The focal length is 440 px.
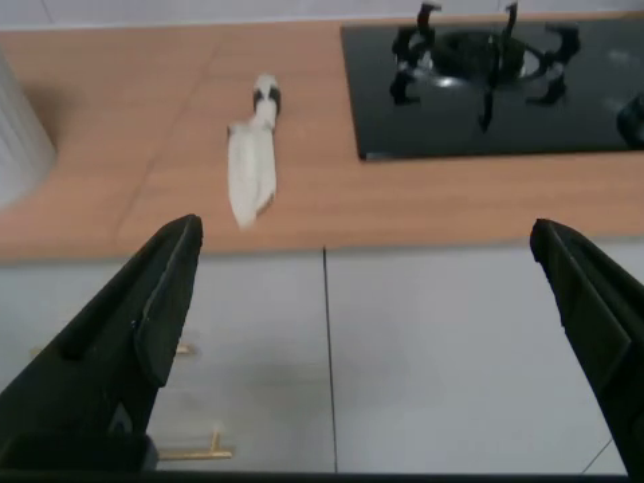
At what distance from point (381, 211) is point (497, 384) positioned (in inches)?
12.53

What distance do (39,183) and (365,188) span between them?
0.293 metres

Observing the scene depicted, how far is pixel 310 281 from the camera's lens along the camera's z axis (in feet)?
1.205

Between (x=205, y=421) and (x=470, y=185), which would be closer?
(x=470, y=185)

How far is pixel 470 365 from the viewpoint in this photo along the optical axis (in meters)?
0.495

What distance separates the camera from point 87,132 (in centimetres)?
46.9

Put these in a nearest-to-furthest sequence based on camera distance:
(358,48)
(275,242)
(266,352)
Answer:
(275,242)
(266,352)
(358,48)

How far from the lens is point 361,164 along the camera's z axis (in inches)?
15.96

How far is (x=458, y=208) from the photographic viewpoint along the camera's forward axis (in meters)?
0.358

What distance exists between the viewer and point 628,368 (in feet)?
0.263

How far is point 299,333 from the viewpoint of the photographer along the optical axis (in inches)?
16.93

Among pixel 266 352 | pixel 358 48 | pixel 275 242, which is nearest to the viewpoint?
pixel 275 242

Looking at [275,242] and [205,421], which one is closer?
[275,242]

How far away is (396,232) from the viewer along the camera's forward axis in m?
0.341

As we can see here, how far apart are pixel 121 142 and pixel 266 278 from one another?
0.224m

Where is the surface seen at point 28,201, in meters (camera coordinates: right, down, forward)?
(-0.251, -0.034, 0.381)

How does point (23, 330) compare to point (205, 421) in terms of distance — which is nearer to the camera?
point (23, 330)

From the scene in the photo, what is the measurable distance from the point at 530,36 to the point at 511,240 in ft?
1.326

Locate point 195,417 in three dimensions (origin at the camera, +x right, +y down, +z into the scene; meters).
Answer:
(-0.164, 0.228, 0.572)

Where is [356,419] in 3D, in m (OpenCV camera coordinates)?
(0.047, 0.243, 0.597)

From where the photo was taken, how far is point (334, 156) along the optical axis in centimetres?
41.6

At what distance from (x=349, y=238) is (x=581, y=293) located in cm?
24.6

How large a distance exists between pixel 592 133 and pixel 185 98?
1.459ft
